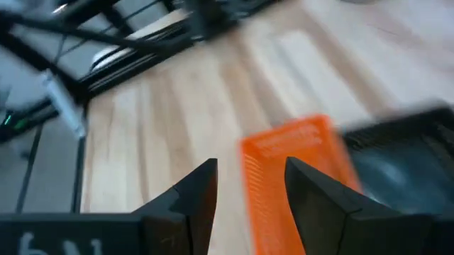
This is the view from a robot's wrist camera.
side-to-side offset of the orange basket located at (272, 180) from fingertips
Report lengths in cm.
5.0 centimeters to the right or so.

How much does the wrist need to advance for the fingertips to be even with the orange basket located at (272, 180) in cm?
Approximately 17.3 centimeters.

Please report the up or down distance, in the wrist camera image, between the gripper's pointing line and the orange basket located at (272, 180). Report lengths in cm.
Target offset 12.0 centimeters down.

